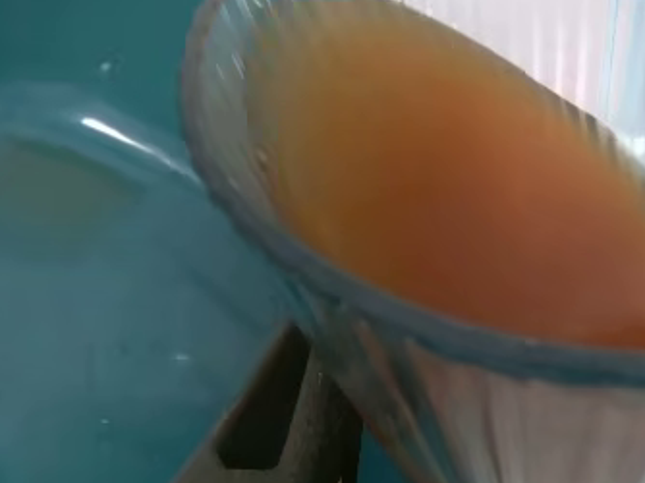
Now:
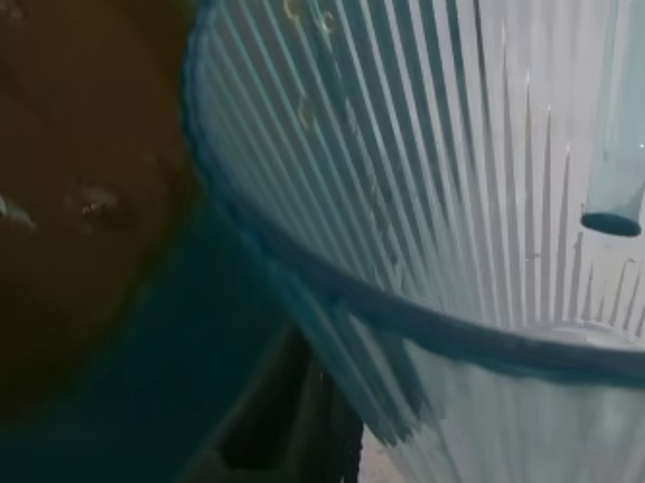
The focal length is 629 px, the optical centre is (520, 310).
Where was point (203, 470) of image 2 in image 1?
on the gripper
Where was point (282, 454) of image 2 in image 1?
on the gripper
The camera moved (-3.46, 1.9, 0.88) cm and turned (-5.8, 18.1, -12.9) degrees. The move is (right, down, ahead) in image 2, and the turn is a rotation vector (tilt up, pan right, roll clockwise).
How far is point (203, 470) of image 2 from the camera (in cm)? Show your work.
Match in image 1: it moves with the camera, so can't triangulate
Depth ≈ 7.6 cm
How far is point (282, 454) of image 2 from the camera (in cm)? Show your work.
Match in image 1: it moves with the camera, so can't triangulate
Depth ≈ 8.1 cm
